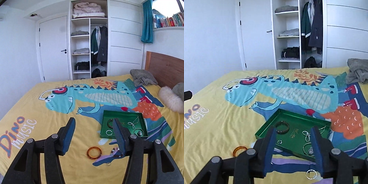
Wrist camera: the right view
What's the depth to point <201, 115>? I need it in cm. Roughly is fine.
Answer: about 75 cm
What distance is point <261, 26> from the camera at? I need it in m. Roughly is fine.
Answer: about 2.20 m
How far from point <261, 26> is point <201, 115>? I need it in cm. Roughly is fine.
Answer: about 209 cm
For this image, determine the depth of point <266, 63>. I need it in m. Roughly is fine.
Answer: about 2.56 m
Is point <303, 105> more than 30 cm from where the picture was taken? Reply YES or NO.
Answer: YES
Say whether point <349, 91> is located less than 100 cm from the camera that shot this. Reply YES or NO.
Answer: YES
